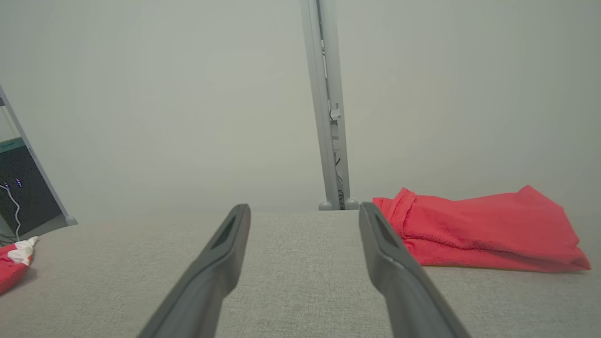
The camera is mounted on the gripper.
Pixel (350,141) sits 678 mm from the camera.
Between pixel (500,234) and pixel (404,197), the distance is 116 mm.
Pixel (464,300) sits 232 mm from the camera.
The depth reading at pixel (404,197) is 360 mm.
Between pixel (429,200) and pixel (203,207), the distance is 666 mm.
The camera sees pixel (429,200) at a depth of 355 mm.
